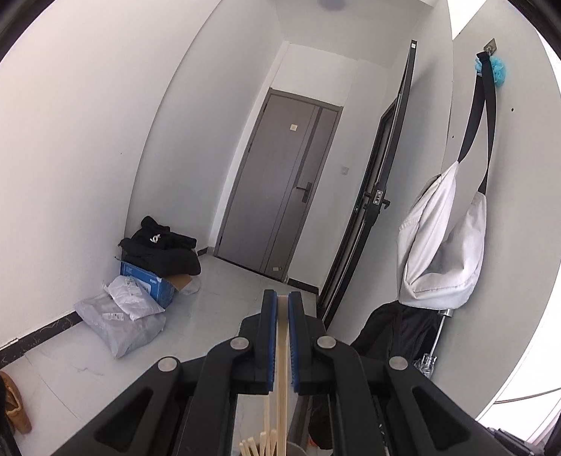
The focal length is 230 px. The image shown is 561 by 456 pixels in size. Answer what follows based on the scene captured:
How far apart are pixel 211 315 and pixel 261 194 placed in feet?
4.68

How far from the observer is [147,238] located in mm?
1102

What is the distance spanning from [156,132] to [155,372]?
1.35 metres

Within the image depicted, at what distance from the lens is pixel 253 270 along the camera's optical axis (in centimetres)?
255.8

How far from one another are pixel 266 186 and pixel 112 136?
178.3cm

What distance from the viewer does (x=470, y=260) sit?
12.41 inches

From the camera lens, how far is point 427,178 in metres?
0.72

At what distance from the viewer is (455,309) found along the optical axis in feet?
1.21

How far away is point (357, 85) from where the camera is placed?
2180mm

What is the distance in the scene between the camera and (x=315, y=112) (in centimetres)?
229.1

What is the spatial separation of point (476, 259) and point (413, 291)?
145mm

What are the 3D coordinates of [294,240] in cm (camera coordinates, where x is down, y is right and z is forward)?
(13.6, 14.4, 246.2)

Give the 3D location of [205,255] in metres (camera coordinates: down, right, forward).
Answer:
(0.303, -0.836, 2.472)

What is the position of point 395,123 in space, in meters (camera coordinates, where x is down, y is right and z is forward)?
(-0.457, 0.490, 0.835)

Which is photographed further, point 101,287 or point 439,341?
point 101,287

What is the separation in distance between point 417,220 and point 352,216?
5.742 feet

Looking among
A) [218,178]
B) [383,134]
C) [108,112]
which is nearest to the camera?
[108,112]

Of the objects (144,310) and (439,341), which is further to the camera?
(144,310)

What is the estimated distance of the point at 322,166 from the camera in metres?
2.34

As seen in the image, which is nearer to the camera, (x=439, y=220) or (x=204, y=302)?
(x=439, y=220)

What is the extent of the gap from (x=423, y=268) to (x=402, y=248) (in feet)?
0.19

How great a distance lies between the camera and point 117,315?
83.7cm

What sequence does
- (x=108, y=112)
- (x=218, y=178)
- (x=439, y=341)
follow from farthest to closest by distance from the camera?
(x=218, y=178)
(x=108, y=112)
(x=439, y=341)
